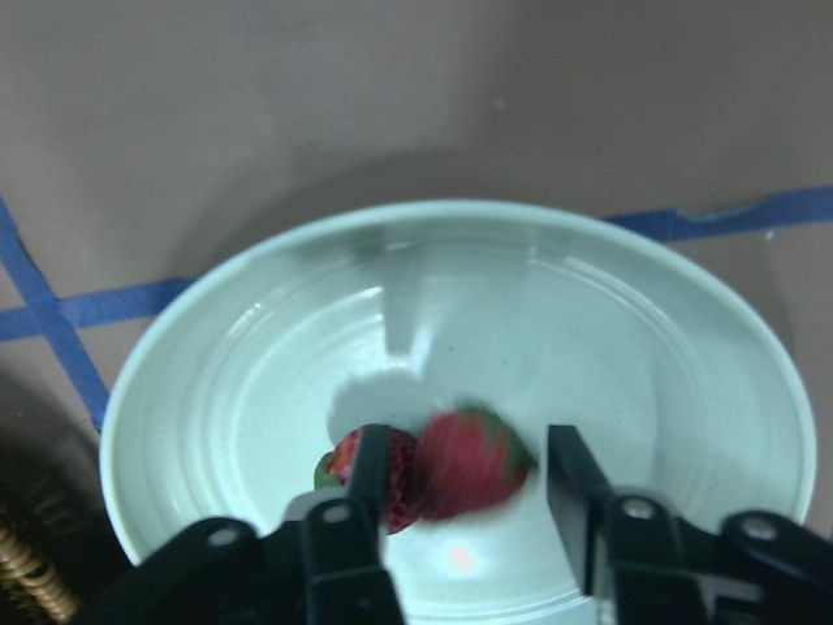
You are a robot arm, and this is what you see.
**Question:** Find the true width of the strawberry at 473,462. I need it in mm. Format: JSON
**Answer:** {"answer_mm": 31}

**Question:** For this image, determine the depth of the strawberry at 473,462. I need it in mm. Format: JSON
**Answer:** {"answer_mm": 161}

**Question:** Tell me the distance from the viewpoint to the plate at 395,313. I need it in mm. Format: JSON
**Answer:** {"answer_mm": 159}

